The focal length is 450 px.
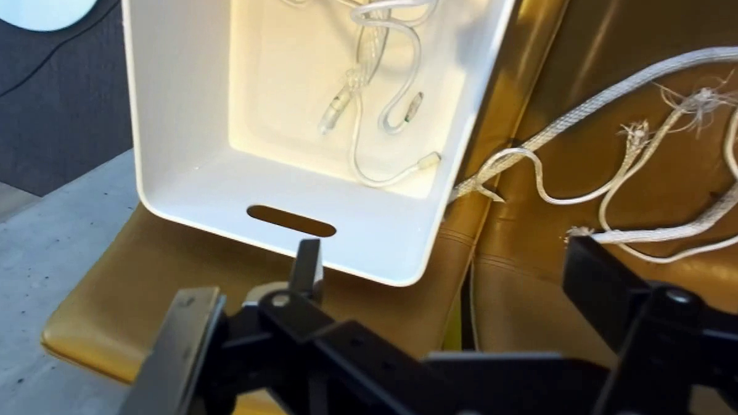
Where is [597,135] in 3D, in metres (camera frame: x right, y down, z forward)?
(0.242, -0.076, 0.482)

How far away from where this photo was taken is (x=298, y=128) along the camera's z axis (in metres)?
0.539

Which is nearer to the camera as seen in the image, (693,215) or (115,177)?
(693,215)

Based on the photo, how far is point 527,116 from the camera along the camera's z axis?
0.488 meters

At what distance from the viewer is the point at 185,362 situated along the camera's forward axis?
0.091 meters

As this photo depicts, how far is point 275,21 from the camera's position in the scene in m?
0.488

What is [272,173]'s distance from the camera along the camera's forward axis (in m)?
0.541

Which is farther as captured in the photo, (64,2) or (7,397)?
(64,2)

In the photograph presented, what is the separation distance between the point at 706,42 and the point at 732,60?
0.030m

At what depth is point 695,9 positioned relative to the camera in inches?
16.41

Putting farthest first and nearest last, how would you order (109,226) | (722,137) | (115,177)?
(115,177)
(109,226)
(722,137)

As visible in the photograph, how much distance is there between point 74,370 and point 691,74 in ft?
2.444

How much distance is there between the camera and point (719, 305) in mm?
537

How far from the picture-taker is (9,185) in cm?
166.2

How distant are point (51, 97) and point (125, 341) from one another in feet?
4.620

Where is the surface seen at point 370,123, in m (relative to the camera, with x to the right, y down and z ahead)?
(0.002, -0.097, 0.516)

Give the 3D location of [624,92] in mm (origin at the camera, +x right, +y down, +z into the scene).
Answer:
(254, -115, 453)

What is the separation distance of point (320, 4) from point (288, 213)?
0.222 metres

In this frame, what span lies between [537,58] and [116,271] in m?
0.481

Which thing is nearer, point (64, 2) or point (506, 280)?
point (506, 280)

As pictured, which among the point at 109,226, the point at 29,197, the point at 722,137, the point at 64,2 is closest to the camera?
the point at 722,137

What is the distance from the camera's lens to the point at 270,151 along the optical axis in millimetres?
560

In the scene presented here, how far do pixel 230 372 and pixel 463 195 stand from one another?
45.3cm
